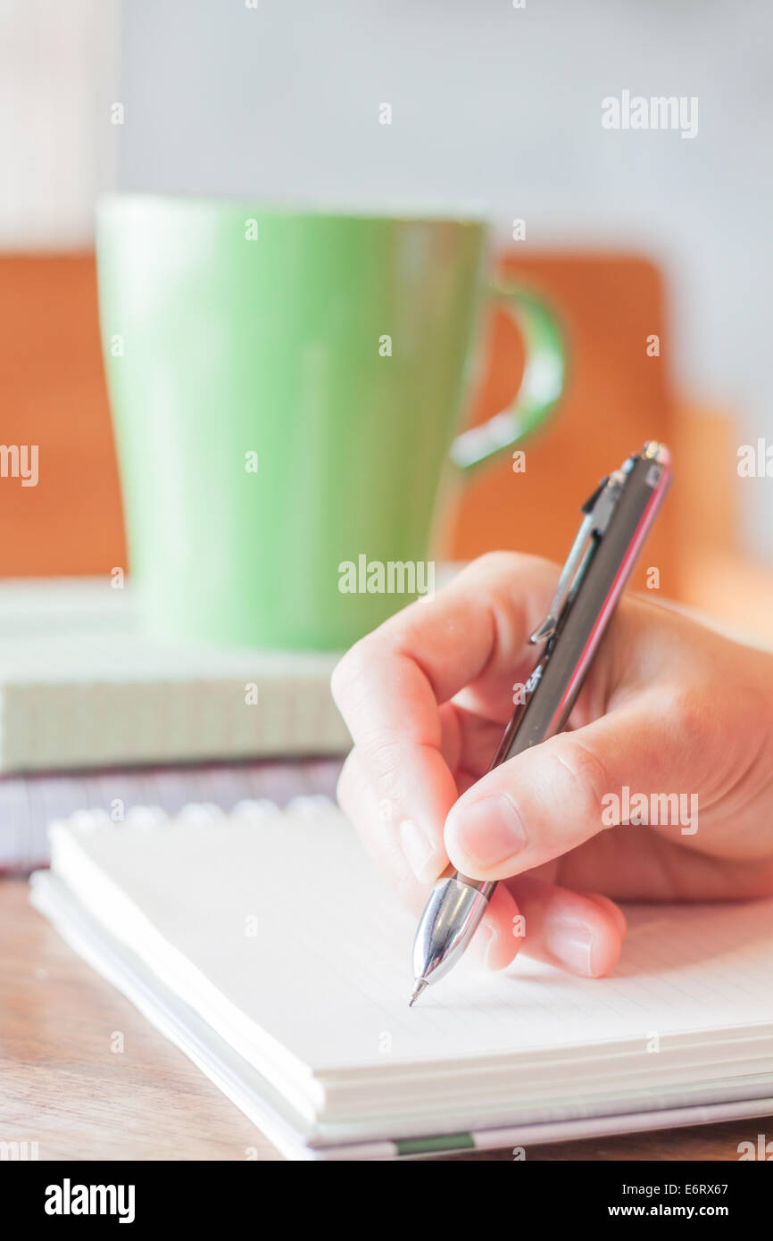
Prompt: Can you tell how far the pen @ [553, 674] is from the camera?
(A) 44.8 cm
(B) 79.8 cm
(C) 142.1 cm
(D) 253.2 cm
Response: (A) 44.8 cm

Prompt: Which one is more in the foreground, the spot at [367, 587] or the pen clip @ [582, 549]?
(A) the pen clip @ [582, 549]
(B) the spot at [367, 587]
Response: (A) the pen clip @ [582, 549]

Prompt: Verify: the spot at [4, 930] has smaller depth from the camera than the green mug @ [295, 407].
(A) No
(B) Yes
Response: (B) Yes

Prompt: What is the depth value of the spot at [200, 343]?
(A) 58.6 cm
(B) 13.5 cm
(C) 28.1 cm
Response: (A) 58.6 cm

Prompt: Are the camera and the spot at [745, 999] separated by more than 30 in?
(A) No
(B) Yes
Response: (A) No

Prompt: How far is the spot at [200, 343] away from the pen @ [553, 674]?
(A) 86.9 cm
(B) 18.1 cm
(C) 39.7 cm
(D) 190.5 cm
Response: (B) 18.1 cm

